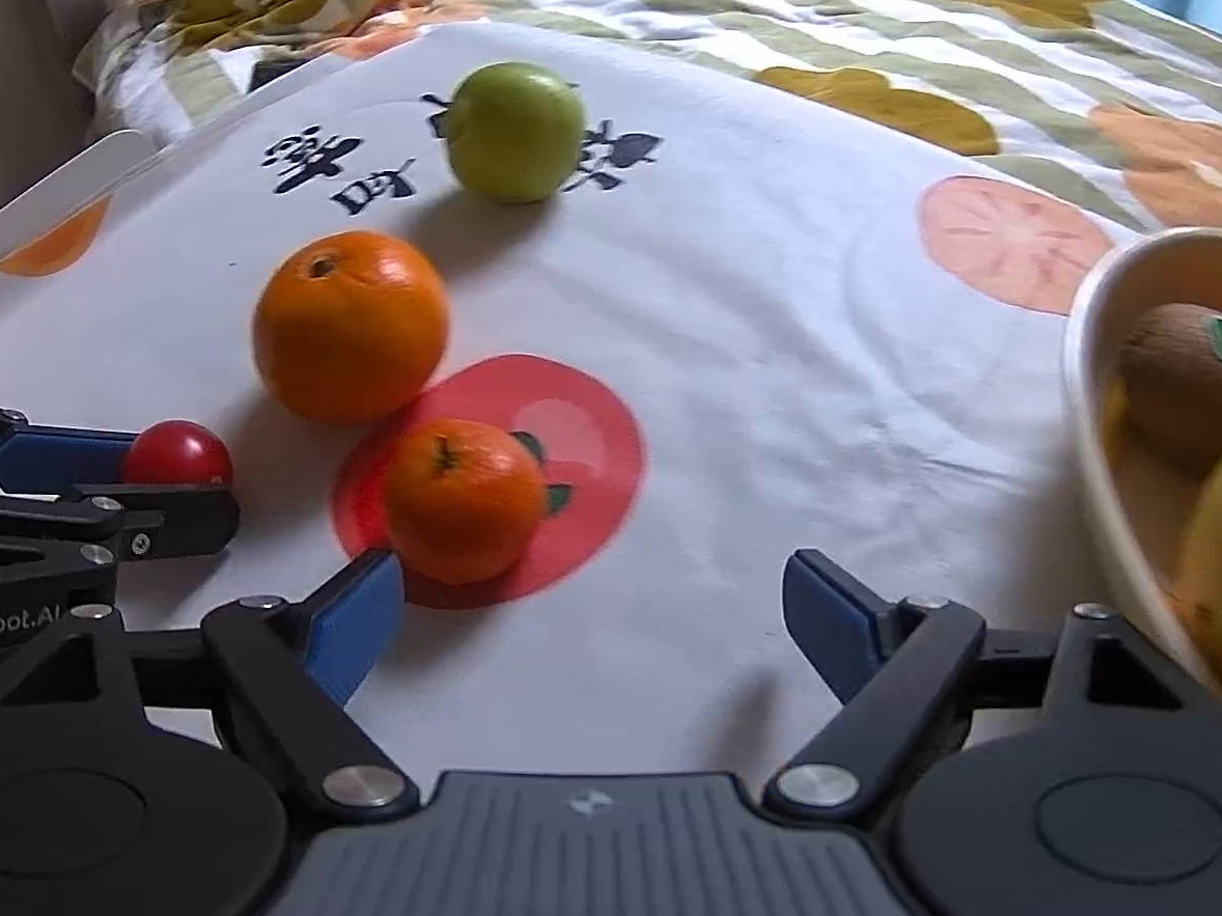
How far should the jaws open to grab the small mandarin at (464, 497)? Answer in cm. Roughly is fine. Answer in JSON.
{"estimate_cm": 4}

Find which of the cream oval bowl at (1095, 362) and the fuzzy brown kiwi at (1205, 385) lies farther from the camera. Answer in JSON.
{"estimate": "cream oval bowl"}

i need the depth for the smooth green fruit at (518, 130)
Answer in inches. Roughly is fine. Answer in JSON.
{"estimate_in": 10}

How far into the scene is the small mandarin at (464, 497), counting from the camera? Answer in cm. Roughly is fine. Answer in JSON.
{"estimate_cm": 16}

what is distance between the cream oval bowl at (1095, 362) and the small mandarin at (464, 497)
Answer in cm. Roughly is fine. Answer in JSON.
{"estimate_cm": 16}

